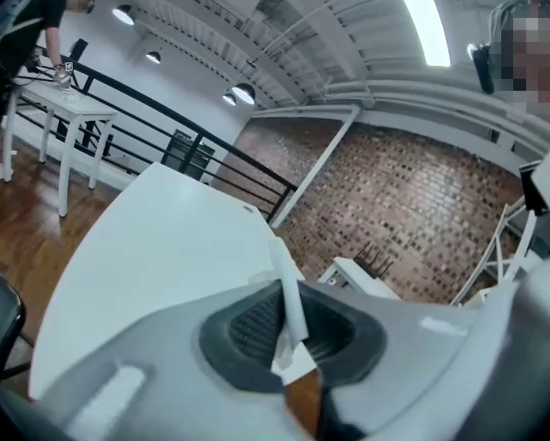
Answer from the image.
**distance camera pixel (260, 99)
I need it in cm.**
370.1 centimetres

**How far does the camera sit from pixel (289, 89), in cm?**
243.4 centimetres

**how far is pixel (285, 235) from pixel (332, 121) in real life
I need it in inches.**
80.6 inches

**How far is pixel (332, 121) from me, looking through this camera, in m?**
2.097 metres

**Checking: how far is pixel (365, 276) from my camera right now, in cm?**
99.2 centimetres

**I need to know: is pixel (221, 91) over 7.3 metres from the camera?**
no

